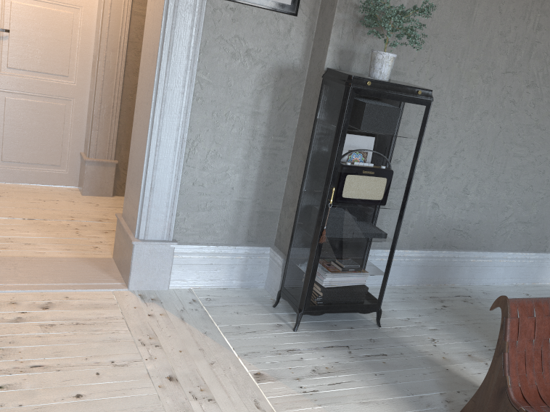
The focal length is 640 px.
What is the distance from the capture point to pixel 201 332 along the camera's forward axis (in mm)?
3474

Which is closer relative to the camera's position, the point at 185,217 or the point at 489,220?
the point at 185,217

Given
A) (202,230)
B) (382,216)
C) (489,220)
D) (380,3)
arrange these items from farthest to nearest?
(489,220) > (202,230) > (382,216) > (380,3)

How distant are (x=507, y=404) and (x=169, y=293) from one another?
2.05 m

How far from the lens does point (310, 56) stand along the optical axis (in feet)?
12.6

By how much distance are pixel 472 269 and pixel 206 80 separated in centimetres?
262

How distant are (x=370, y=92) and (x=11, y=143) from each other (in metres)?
3.18

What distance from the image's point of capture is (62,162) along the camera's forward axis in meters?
5.46

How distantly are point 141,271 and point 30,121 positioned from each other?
2.11 meters

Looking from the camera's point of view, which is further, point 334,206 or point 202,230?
point 202,230

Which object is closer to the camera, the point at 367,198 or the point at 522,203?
the point at 367,198

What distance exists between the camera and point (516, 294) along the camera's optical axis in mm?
4960

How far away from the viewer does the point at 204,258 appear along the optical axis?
3972 millimetres

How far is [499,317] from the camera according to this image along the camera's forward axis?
4.42 m

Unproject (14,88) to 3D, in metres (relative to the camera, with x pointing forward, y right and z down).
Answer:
(5.14, -1.98, -0.89)

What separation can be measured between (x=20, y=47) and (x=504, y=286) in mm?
4199

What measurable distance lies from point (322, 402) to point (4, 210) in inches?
114

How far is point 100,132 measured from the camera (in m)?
5.31

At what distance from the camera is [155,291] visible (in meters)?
3.87

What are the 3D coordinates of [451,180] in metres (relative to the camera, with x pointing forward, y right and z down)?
(4.59, 1.28, -0.19)

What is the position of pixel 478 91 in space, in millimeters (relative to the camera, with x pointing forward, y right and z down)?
(4431, 1425, -802)

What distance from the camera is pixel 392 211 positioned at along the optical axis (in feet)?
12.1

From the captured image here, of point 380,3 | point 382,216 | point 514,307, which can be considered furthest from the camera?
point 382,216
